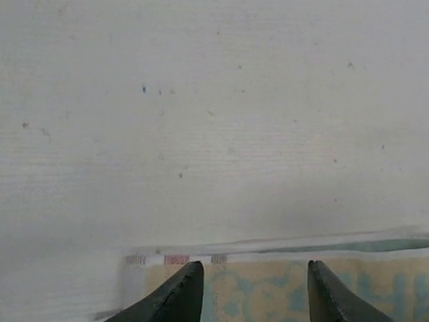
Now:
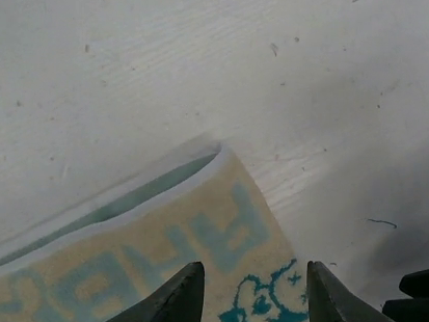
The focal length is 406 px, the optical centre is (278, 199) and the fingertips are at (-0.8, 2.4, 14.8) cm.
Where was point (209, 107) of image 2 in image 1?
[428, 210]
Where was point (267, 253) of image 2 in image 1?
out of view
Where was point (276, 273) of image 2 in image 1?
out of view
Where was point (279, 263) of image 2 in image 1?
out of view
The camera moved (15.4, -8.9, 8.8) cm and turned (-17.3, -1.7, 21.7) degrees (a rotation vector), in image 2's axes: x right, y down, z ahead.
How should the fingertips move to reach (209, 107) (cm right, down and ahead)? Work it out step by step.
In image 1: (428, 210)
Lens distortion: small
With the camera's turn undone = (428, 210) rotated by (17.3, 1.7, -21.7) degrees = (420, 23)
Parallax in x = 420 - 209 = 211 px
Pixels from centre = 420 - 278 = 142 px
Depth = (focal length * move right - pixels from centre * move ahead) / parallax = (406 * 15.4 - 142 * 8.8) / 211 = (6252.4 - 1249.6) / 211 = 5002.8 / 211 = 23.7 cm
Right of the camera = (x - centre x) * depth / focal length = (209 - 278) * 23.7 / 406 = -4.0 cm
Down from the camera = (y - centre y) * depth / focal length = (107 - 199) * 23.7 / 406 = -5.4 cm
Offset = (right, down, depth) - fingertips = (-4.0, -5.4, 23.7) - (-0.8, 2.4, 14.8) = (-3.2, -7.8, 8.9) cm
If I closed now, would that point be between the fingertips? no
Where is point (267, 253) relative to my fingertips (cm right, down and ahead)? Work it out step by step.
In image 1: out of view, so can't triangulate
Estimated depth ≈ 24.8 cm
Right of the camera = (x - centre x) * depth / focal length = (267 - 278) * 24.8 / 406 = -0.7 cm
Down from the camera = (y - centre y) * depth / focal length = (253 - 199) * 24.8 / 406 = 3.3 cm
Offset = (right, down, depth) - fingertips = (-0.7, 3.3, 24.8) - (-0.8, 2.4, 14.8) = (0.1, 0.9, 10.0) cm
If I closed now, would that point be between the fingertips? no
